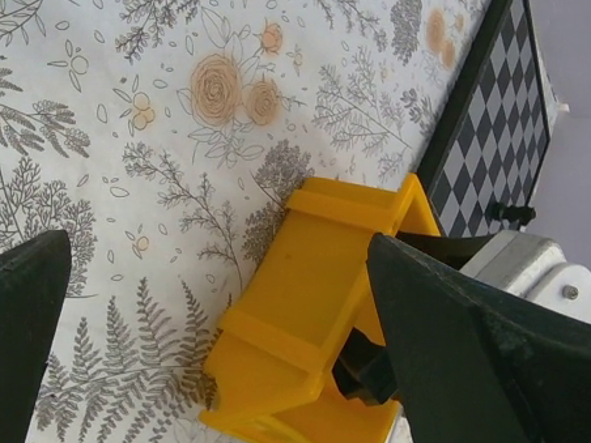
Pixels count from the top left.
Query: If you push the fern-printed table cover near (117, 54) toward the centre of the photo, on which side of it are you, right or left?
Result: left
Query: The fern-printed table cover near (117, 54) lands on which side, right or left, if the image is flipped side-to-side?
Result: right
